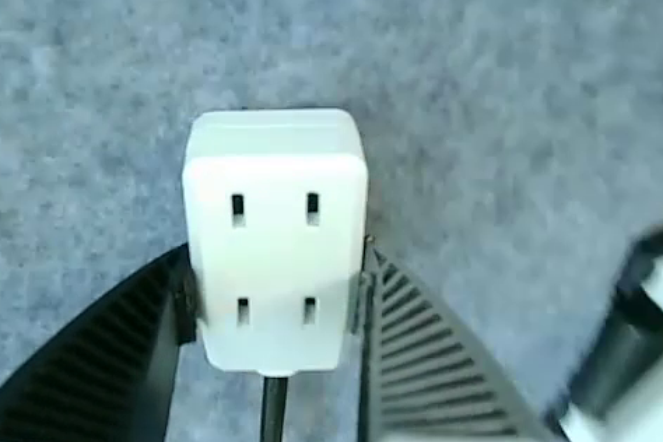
What's the camera depth reading for the white hard-plastic socket block? A rough figure will do. Say it as you would aloud.
=> ten centimetres
Estimate the white hard-plastic socket block's real width, not how big it looks in the image. A rough figure will do. Say it as you would aloud.
=> three centimetres
